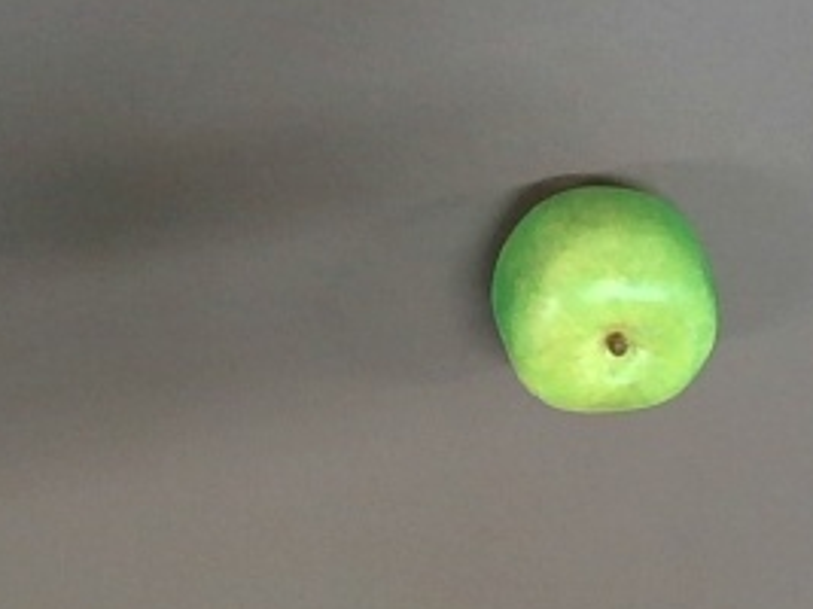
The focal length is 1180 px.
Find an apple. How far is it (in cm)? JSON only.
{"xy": [607, 296], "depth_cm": 40.6}
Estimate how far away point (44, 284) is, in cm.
46.8
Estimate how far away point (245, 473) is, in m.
0.518
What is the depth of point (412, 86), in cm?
43.1
